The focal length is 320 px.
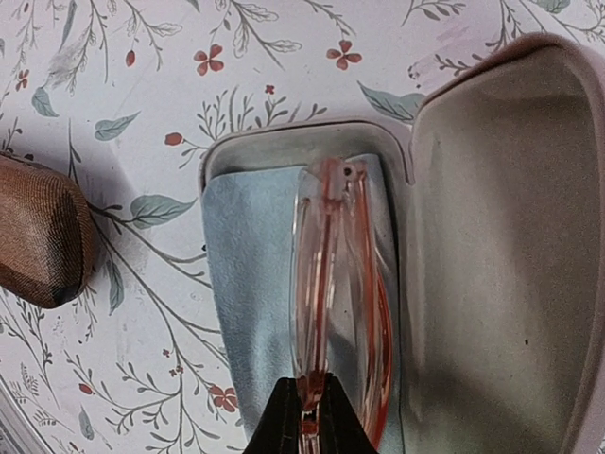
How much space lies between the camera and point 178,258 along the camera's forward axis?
4.91 inches

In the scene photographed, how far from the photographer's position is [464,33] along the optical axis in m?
0.105

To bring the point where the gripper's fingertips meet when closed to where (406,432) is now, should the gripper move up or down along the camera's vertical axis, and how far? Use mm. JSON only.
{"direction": "down", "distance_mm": 37}

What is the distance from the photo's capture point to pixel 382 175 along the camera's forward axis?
11.0 centimetres

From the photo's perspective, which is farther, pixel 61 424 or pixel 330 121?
pixel 61 424

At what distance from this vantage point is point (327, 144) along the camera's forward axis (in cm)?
11.2

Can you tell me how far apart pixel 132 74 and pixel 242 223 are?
0.285 ft

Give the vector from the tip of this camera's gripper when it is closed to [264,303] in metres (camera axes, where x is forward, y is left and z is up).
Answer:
(0.024, 0.016, 0.023)

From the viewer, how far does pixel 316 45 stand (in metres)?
0.112

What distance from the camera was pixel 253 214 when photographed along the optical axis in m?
0.116

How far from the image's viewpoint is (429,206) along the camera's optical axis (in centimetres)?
10.5

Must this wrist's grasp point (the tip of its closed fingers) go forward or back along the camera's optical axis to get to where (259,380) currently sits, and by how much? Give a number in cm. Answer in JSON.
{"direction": "forward", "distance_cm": 2.5}

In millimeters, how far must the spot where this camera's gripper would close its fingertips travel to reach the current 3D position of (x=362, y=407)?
35

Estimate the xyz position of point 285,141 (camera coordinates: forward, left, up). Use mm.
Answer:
(112, 6, 30)

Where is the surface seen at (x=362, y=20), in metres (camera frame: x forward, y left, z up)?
(0.110, -0.023, 0.081)

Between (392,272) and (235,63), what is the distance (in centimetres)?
10.1

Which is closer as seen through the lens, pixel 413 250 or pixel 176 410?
pixel 413 250

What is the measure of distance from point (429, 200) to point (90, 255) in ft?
0.445

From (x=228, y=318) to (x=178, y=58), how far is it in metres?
0.110

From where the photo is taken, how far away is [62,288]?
103 mm

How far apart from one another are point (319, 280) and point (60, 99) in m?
0.157

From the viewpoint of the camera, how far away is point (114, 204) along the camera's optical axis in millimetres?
126

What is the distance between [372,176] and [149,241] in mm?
94

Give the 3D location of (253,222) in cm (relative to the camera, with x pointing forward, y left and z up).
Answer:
(11.7, 1.8, 0.1)

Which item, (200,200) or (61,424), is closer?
(200,200)
